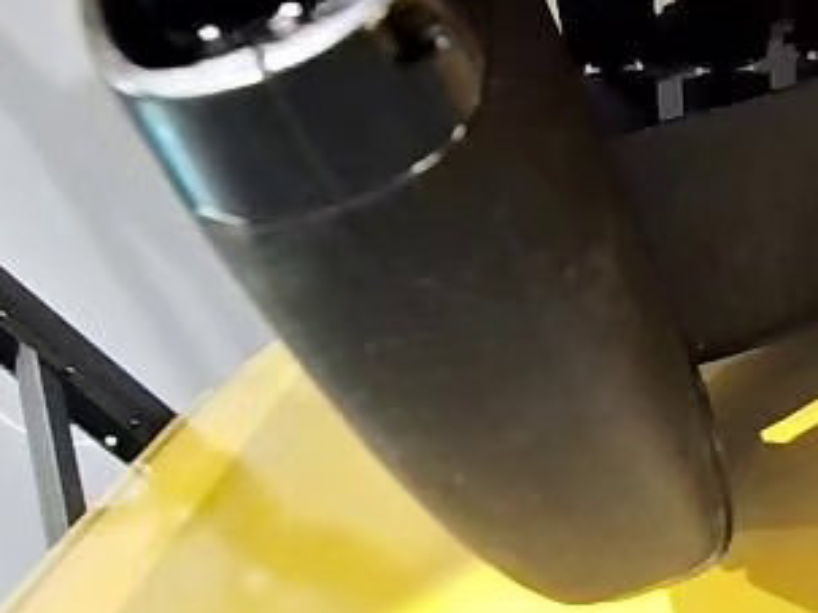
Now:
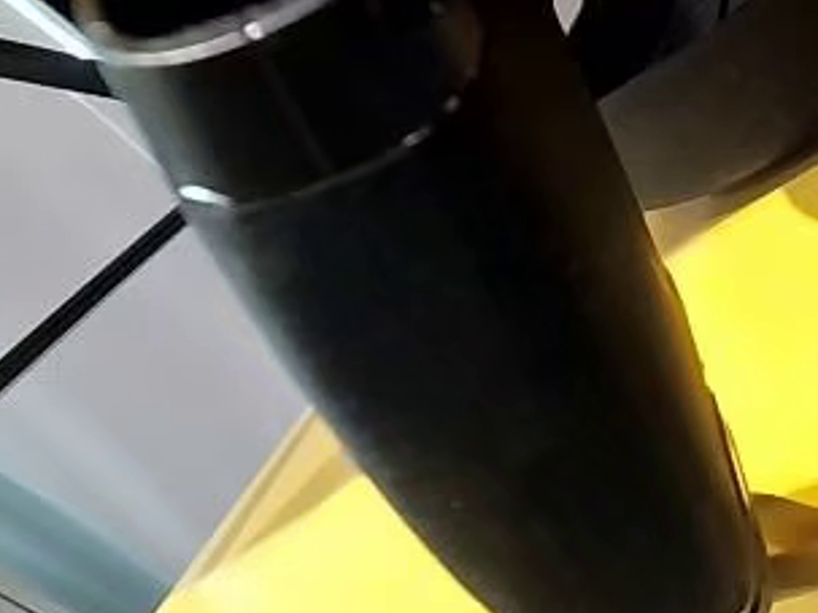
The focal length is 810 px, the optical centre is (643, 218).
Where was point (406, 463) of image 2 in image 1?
on the gripper
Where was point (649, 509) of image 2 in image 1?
on the gripper
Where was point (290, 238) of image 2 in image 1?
on the gripper
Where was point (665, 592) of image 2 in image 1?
on the gripper
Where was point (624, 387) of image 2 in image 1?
on the gripper
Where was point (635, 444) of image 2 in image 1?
on the gripper
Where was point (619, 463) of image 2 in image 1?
on the gripper
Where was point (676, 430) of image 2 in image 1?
on the gripper
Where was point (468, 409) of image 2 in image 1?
on the gripper
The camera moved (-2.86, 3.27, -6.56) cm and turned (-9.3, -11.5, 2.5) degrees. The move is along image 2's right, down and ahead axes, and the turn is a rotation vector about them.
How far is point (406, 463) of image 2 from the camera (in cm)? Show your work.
In image 1: it moves with the camera, so can't triangulate
Depth ≈ 6.4 cm
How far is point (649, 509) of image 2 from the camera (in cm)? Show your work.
In image 1: it moves with the camera, so can't triangulate
Depth ≈ 7.1 cm
